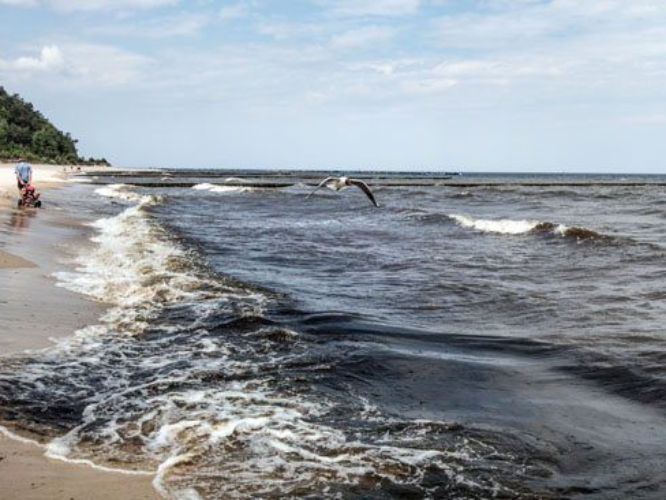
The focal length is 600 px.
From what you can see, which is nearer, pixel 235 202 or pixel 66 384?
pixel 66 384

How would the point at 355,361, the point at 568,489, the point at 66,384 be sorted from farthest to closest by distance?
the point at 355,361 → the point at 66,384 → the point at 568,489

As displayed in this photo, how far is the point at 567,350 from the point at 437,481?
3632mm

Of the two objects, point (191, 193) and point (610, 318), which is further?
point (191, 193)

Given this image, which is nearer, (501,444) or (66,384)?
(501,444)

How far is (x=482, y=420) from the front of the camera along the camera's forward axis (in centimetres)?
502

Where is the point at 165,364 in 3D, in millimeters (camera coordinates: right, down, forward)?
(-1726, 1183, 6366)

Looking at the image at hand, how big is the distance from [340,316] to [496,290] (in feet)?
10.6

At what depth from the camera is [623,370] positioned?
6.17 m

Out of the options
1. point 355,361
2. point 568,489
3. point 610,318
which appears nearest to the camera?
point 568,489

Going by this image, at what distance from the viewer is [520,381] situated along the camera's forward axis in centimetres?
595

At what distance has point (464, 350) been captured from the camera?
7037 mm

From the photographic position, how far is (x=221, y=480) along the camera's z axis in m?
3.87

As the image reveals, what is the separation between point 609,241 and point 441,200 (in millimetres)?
25362

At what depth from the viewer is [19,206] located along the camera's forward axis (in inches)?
840

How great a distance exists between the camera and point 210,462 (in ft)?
13.6

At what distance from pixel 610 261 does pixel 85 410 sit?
453 inches

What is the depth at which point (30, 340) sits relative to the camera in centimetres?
660

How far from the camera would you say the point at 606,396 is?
556cm

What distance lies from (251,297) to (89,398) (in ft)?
15.2

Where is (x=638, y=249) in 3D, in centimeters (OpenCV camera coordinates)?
(750, -2, 1424)

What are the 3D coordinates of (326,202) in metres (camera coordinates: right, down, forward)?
(-0.36, -2.95, 37.66)

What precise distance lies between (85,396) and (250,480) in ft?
6.97
